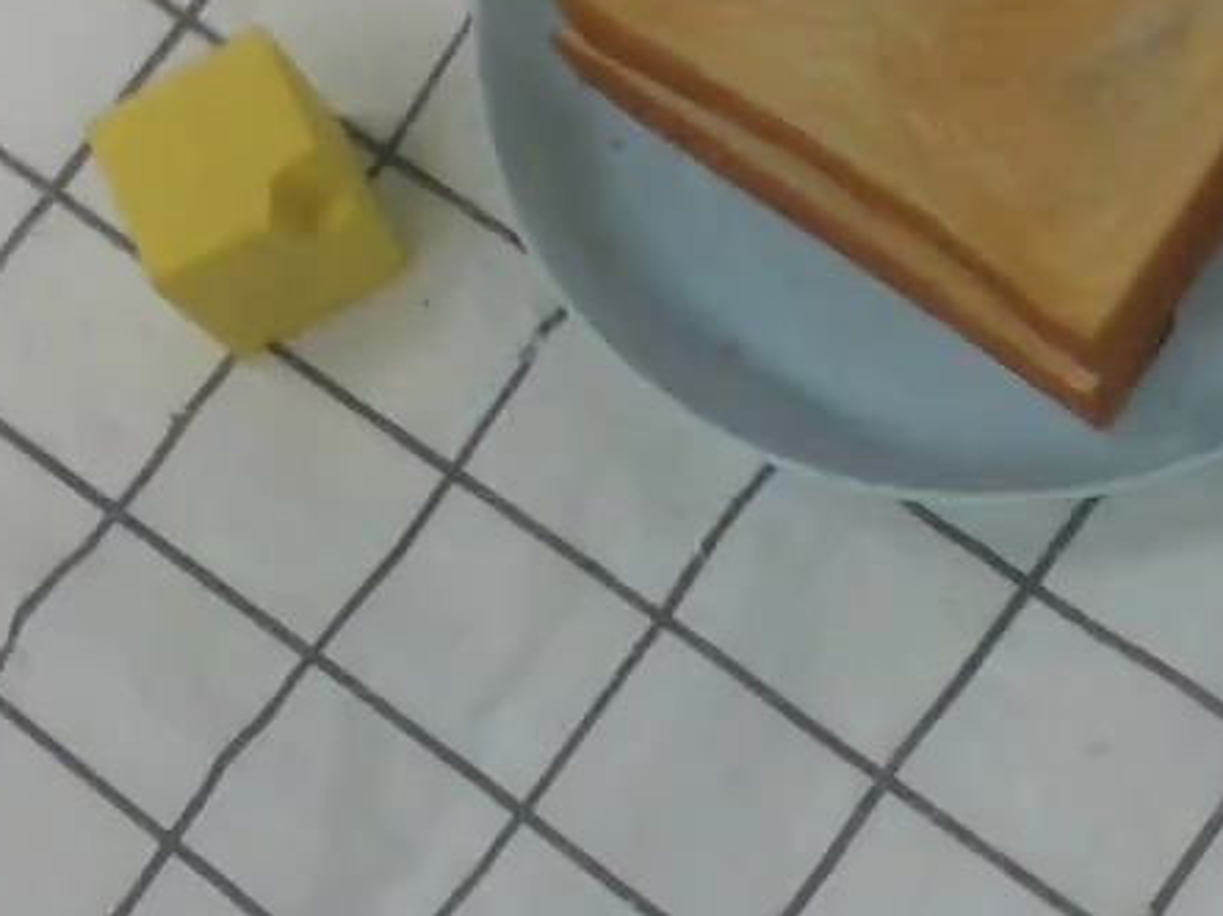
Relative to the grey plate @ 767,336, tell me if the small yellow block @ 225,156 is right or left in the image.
Left.
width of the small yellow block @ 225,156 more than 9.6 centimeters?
Nope.
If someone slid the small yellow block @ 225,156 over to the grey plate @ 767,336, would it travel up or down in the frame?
Down.
